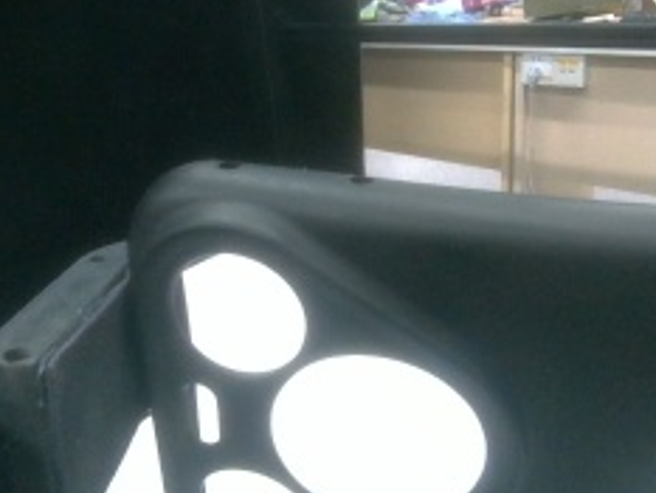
I need to know if the black phone case located at (449, 367) is closer than 0.1 feet to the camera. Answer: No
What's the distance between point (195, 125) and the black phone case located at (449, 367)? Answer: Roughly 4.9 feet
Point (195, 125) is less than 11 feet from camera, true? Answer: Yes
Is point (229, 80) farther from the camera than point (80, 184)? Answer: Yes
From the viewpoint of this shot, is point (420, 1) under 10 feet away? Answer: Yes
point (74, 215) further from lens than point (451, 161) Answer: No
Point (508, 161) and point (420, 1): distance? Answer: Roughly 2.2 feet
Are the camera and point (508, 161) separated by more than 9 feet? Answer: No
